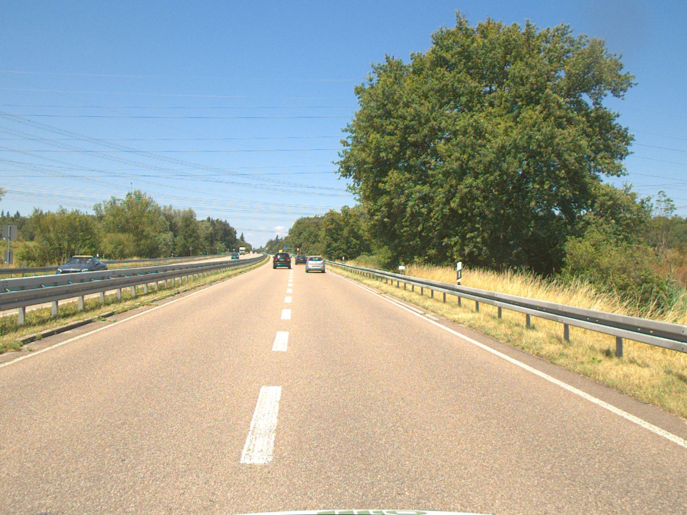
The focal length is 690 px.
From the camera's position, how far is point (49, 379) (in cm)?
860

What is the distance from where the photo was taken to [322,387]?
26.6 ft

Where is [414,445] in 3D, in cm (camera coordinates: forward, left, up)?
(569, -58, -147)

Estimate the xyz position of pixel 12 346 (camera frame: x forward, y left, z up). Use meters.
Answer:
(11.05, 5.31, -1.36)

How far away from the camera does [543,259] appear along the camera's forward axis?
45361mm

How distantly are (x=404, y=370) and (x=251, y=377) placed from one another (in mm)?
2101

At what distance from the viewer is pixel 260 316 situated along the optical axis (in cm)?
1760

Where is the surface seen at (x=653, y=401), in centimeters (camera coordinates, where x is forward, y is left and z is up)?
(747, -332, -147)

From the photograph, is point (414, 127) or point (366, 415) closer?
point (366, 415)

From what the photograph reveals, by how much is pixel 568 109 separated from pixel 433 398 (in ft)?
118

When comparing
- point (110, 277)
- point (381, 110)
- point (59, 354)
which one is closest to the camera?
point (59, 354)

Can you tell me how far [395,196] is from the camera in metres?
41.3

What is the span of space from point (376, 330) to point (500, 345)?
304cm

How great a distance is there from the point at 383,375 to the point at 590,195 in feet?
103

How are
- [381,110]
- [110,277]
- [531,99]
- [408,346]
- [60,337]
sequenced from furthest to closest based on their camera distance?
[381,110] → [531,99] → [110,277] → [60,337] → [408,346]

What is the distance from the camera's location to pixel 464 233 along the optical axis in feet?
127

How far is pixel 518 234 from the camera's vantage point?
142 feet

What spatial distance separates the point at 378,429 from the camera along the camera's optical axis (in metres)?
6.18

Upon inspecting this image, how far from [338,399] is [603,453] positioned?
287 cm

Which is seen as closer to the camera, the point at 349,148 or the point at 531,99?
the point at 531,99

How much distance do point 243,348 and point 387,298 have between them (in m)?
14.3

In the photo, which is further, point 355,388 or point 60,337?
point 60,337

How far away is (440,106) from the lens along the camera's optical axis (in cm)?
4246
